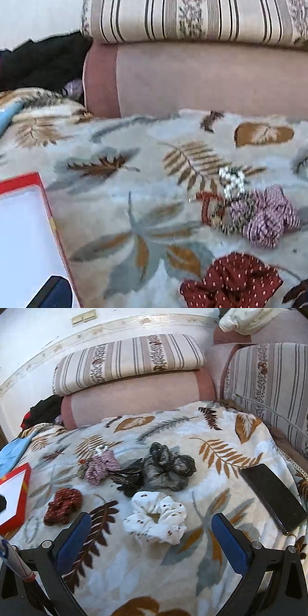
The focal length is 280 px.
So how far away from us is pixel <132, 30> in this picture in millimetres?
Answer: Close to 656mm.
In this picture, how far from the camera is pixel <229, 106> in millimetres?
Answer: It's about 690mm away.
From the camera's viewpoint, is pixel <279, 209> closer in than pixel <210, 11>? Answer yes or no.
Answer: Yes
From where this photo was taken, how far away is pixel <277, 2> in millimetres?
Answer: I'd say 637mm.
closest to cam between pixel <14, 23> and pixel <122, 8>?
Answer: It's pixel <122, 8>.
